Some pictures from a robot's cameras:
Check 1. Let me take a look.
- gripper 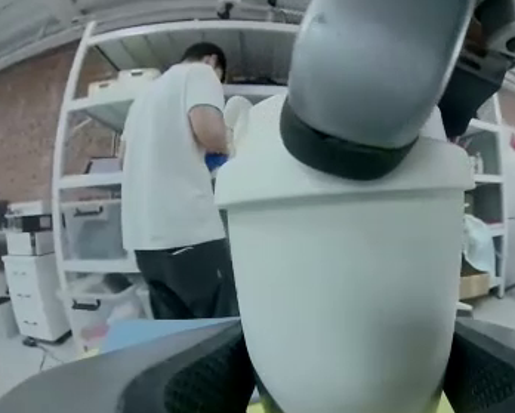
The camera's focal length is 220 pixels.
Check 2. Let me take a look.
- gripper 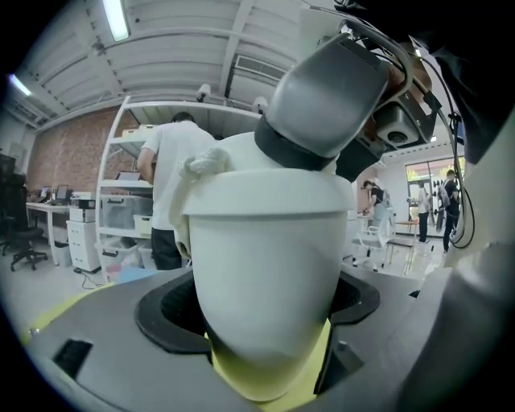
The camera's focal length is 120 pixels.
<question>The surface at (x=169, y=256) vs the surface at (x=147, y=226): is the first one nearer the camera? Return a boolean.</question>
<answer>True</answer>
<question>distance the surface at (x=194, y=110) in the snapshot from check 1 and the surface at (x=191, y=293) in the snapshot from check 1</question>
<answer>About 590 mm</answer>
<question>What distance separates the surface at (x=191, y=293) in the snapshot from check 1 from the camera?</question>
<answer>About 750 mm</answer>
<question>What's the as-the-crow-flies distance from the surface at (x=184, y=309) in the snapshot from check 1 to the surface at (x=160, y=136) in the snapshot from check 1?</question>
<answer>About 577 mm</answer>
